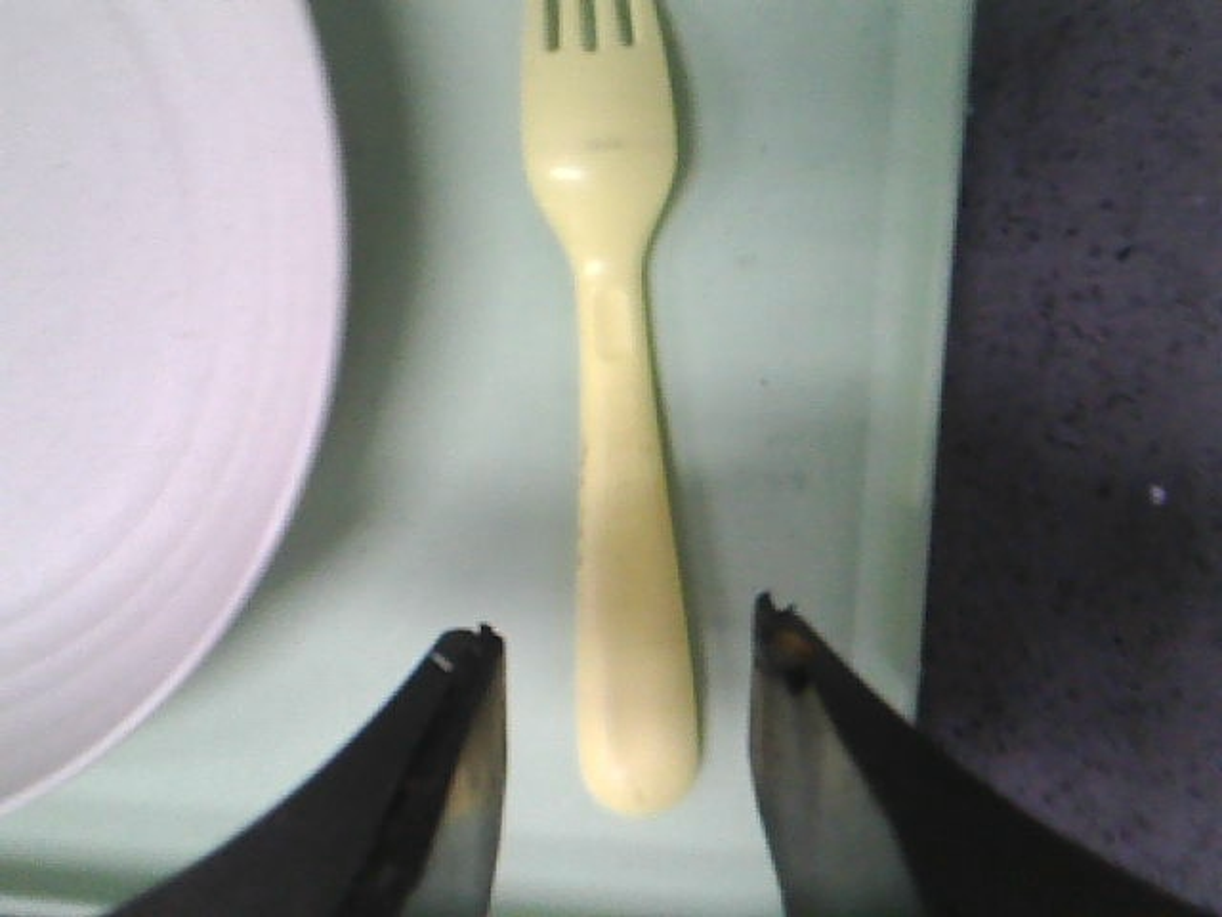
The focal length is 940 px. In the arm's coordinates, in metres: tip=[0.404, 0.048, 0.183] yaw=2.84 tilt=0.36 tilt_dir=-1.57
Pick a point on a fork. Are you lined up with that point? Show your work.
Fork: pixel (600, 148)
Going straight down, the gripper lands at: (659, 609)
Gap right in the picture ≈ -0.007 m
Gap up in the picture ≈ 0.080 m
Picture right, in the arm's axes = (cos(yaw), sin(yaw)) = (cos(2.84), sin(2.84)) = (-0.955, 0.297)
Picture up, in the arm's axes = (-sin(yaw), cos(yaw)) = (-0.297, -0.955)
Move = gap right × picture right + gap up × picture up = -0.007 × (-0.955, 0.297) + 0.080 × (-0.297, -0.955) = (-0.017, -0.078) m
New position = tip + move = (0.404, 0.048) + (-0.017, -0.078) = (0.387, -0.030) m
Length of the move = √((-0.017)² + (-0.078)²) = 0.080 m
Lined up (within 0.02 m)? 0.080 ≥ 0.02, so no
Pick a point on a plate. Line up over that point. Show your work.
Plate: pixel (172, 258)
Going straight down, the gripper lands at: (659, 609)
Gap right in the picture ≈ -0.089 m
Gap up in the picture ≈ 0.067 m
Picture right, in the arm's axes = (cos(yaw), sin(yaw)) = (cos(2.84), sin(2.84)) = (-0.955, 0.297)
Picture up, in the arm's axes = (-sin(yaw), cos(yaw)) = (-0.297, -0.955)
Move = gap right × picture right + gap up × picture up = -0.089 × (-0.955, 0.297) + 0.067 × (-0.297, -0.955) = (0.065, -0.090) m
New position = tip + move = (0.404, 0.048) + (0.065, -0.090) = (0.469, -0.042) m
Length of the move = √(0.065² + (-0.090)²) = 0.111 m
Lined up to begin with (within 0.02 m)? 0.111 ≥ 0.02, so no
